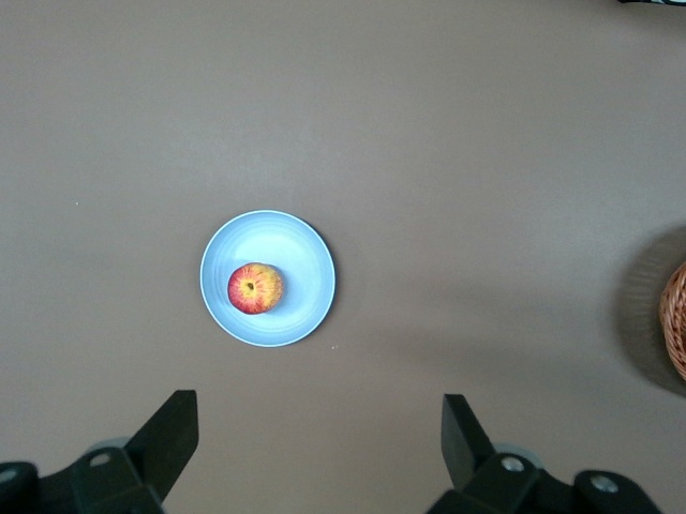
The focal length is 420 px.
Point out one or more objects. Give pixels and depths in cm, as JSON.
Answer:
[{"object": "plate", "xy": [306, 269], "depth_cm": 61.0}, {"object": "apple", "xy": [255, 287], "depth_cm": 55.9}]

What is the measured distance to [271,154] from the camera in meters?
0.606

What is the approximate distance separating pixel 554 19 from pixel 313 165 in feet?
1.256

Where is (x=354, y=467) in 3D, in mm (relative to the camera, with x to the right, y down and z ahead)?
(12, 318, 638)

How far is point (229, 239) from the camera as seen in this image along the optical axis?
2.004 ft

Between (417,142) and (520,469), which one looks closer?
(520,469)

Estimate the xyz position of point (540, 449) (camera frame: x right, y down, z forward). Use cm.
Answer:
(28.8, 27.9, 61.1)

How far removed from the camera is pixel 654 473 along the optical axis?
0.600 meters

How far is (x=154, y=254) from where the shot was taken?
63.5cm

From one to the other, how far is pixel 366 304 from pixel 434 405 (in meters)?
0.183

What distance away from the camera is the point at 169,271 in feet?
2.084

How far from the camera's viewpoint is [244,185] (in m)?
0.614

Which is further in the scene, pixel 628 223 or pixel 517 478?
pixel 628 223

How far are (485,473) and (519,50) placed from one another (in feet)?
2.001

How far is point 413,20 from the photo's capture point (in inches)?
22.57

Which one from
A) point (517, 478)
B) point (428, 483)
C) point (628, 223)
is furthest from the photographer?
point (428, 483)

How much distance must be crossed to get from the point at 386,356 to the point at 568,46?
50.0 centimetres

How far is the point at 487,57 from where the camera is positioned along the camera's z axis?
56.9 cm
